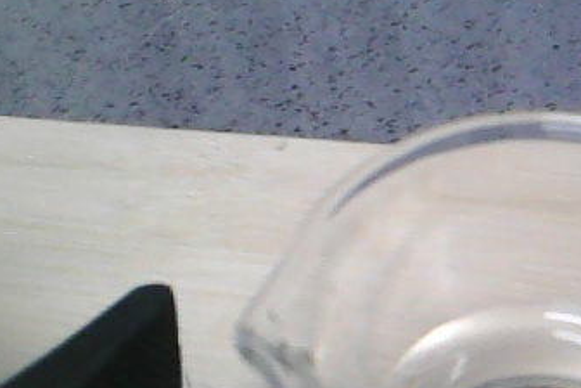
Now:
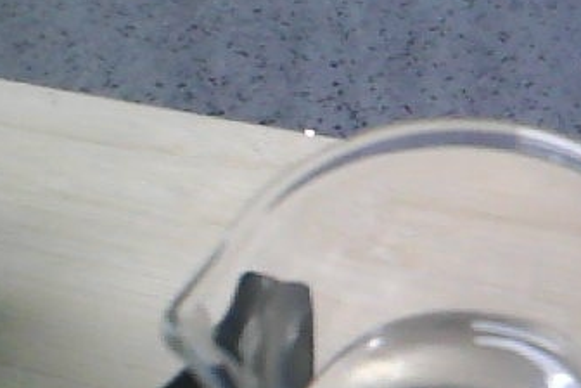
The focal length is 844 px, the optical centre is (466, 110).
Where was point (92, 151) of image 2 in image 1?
[31, 173]
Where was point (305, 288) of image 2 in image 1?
moved
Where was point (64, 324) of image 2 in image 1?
out of view
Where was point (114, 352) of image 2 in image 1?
hidden
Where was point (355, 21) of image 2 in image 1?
[314, 24]
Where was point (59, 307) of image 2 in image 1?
out of view
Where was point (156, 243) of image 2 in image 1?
[97, 260]
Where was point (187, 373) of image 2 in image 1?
on the gripper
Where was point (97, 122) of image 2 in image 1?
[37, 143]
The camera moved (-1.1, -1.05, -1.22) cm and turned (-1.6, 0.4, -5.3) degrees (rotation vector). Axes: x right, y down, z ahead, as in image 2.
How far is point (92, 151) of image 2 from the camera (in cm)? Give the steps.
Same point in image 1: (31, 173)
Lens distortion: small
Without the rotation = (31, 173) rotated by (1.6, -0.4, 5.3) degrees = (21, 109)
Disparity in x = 21 - 92 = -71 px
Pixels from centre = 21 - 466 = -445 px
Depth = (focal length * move right - pixels from centre * move ahead) / disparity = (844 * (-1.1) - (-445) * (-1.22)) / (-71) = (-928.4 - 542.9) / (-71) = -1471.3 / (-71) = 20.7 cm
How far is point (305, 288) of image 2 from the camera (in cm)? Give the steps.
Same point in image 1: it moved, so can't triangulate
Depth ≈ 10.4 cm
